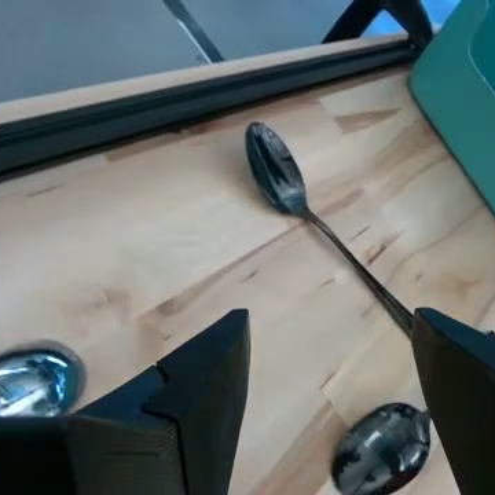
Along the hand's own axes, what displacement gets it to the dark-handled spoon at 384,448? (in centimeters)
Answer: You'd move 4.1cm to the right, 13.2cm down and 9.8cm forward.
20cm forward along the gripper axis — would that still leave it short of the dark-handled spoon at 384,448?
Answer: nope
